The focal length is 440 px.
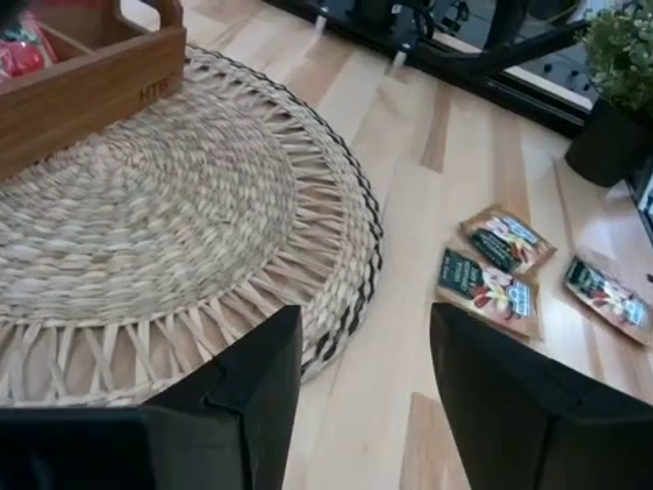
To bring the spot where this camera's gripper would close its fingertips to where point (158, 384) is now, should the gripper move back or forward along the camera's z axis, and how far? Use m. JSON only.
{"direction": "forward", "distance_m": 0.087}

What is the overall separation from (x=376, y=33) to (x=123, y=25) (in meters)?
0.306

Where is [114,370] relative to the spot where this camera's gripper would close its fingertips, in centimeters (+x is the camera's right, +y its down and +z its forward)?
(-10.5, 3.6, 8.5)

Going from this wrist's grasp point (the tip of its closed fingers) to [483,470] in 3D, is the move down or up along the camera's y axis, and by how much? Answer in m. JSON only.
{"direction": "down", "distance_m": 0.020}

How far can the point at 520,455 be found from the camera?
66 millimetres

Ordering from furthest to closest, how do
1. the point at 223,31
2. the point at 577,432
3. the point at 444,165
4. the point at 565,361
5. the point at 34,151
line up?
the point at 223,31
the point at 444,165
the point at 565,361
the point at 34,151
the point at 577,432

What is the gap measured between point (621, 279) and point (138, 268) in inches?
15.07

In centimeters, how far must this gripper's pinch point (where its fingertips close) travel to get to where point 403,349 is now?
15.5

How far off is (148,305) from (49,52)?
16.8 cm

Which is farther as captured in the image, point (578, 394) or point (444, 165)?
point (444, 165)

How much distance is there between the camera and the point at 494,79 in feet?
1.862

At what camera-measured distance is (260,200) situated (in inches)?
11.71

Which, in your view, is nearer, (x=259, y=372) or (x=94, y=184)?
(x=259, y=372)

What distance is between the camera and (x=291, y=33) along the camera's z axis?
1.684 feet

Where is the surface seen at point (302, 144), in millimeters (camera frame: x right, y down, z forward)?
(-19, -80, 355)

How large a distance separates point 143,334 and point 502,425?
183 mm

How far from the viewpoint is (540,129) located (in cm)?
54.5

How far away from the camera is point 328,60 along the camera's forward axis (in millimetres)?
492

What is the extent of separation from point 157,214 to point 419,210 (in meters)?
0.198

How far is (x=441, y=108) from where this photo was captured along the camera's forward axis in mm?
500

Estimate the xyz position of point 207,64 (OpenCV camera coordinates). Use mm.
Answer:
(-107, -161, 395)

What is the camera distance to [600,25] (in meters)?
0.420

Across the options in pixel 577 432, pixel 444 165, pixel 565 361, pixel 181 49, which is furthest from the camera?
pixel 444 165

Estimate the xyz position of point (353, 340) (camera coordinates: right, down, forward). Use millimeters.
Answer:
(15, 54, 249)

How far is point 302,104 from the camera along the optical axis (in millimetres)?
395

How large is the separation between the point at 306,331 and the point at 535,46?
46.1cm
